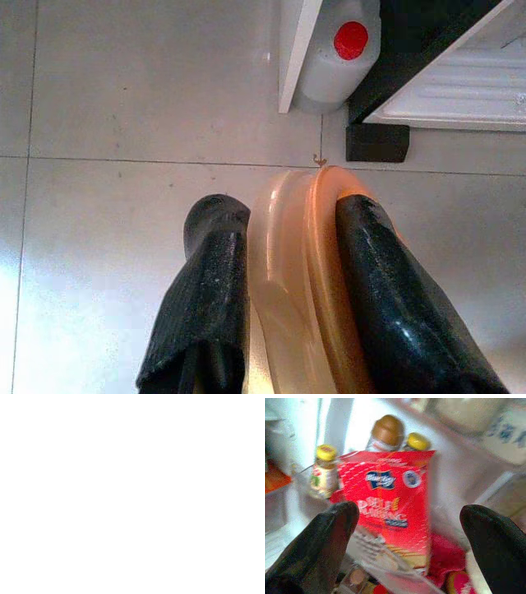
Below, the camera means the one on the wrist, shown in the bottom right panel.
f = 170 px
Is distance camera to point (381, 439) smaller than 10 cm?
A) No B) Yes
A
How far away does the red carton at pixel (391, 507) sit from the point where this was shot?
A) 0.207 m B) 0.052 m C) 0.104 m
A
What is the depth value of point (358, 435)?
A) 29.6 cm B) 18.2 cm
A
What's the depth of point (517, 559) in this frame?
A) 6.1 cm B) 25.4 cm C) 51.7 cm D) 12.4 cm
A
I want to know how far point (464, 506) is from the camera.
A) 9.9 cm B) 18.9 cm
A
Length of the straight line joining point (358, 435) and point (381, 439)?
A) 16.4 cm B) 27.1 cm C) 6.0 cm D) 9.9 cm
D
